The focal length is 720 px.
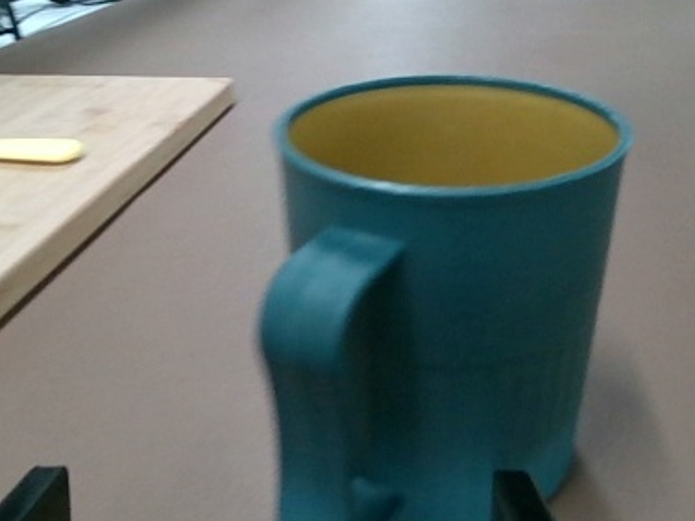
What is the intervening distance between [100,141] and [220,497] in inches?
10.11

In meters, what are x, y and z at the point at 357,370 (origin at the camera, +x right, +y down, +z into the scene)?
(0.002, 0.021, 0.144)

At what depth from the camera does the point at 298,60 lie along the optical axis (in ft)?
1.980

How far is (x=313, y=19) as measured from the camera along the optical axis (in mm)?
763

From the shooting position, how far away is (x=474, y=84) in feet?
0.671

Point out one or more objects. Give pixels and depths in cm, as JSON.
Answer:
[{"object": "cup", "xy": [472, 296], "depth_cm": 14.5}]

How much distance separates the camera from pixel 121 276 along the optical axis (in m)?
0.290

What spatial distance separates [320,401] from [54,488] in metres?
0.058

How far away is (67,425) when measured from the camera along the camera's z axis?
0.214m

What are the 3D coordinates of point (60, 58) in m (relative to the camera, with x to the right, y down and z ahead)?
(-0.262, -0.184, 0.633)

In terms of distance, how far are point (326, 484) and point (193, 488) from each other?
62 millimetres

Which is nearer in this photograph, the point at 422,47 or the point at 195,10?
the point at 422,47

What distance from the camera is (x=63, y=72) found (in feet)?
1.916

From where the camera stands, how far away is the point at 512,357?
0.156 metres

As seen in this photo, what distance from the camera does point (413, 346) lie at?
0.153 m

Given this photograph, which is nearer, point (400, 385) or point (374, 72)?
point (400, 385)

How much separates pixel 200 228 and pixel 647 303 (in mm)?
189
